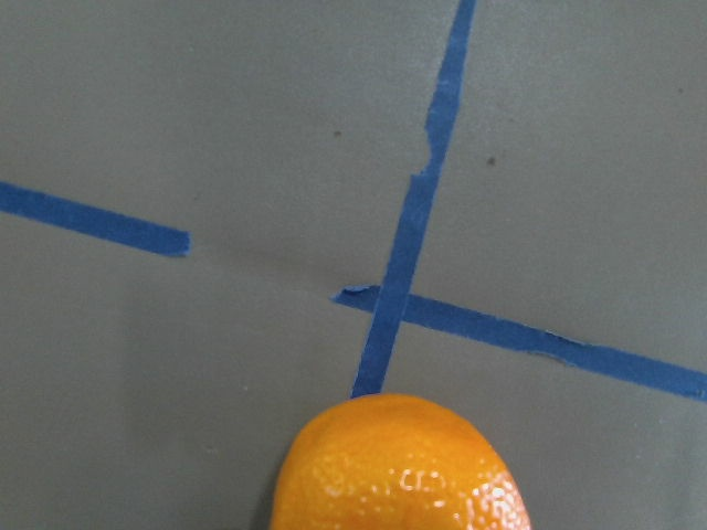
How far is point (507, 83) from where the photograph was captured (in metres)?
0.18

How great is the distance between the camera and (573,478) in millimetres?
177

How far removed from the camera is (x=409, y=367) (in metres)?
0.18

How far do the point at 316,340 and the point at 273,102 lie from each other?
0.279 feet

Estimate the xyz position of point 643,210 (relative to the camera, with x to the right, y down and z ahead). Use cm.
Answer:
(10.4, -1.9, 18.2)

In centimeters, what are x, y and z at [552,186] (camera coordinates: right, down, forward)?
(7.1, -2.7, 18.1)

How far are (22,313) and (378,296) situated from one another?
0.401 ft

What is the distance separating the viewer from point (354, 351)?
177 millimetres

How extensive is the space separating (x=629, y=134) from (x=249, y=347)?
155mm

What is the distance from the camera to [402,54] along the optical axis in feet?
0.60

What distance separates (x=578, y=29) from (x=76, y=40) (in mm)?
179

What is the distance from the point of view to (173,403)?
0.17 m

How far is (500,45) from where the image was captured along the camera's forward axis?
18.3 cm

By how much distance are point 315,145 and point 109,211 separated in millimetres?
75

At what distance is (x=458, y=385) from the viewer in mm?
177

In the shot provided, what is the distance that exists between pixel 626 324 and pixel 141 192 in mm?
176

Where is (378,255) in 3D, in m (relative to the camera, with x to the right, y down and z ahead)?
(0.009, -0.003, 0.178)

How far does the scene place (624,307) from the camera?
0.18 meters
